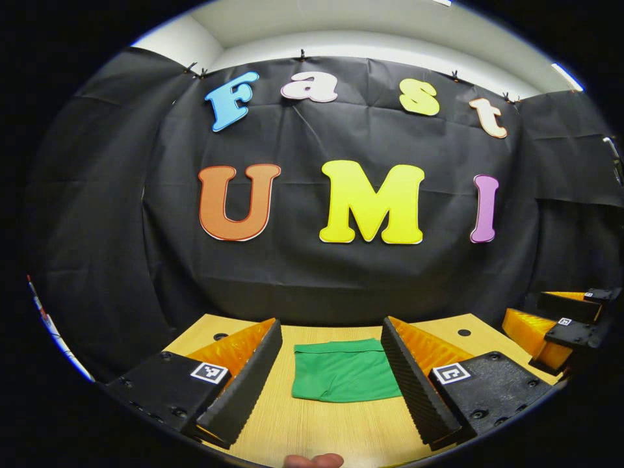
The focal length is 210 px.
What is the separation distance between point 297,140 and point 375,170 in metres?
0.280

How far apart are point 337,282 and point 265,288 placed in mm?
236

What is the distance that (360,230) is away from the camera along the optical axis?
0.619m

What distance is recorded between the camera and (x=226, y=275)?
65.1cm

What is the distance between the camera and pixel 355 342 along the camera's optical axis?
0.516 m

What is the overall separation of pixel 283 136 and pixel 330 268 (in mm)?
519

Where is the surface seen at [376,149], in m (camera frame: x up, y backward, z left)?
(0.316, -0.606, -0.204)

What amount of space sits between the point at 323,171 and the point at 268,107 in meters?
0.375

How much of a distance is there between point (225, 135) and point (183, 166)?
0.662 ft

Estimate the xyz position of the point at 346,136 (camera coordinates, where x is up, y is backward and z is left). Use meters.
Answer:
(0.368, -0.611, -0.105)

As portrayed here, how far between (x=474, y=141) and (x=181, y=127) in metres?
1.176

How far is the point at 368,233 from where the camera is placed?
61.7cm

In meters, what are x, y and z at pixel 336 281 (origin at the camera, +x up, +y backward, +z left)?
(-0.167, -0.631, -0.074)

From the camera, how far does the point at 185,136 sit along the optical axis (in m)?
0.626

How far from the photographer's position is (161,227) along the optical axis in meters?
0.624

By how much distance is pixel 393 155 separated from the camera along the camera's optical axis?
60.4 centimetres

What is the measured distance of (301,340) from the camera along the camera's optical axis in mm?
554

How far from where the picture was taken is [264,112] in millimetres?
632
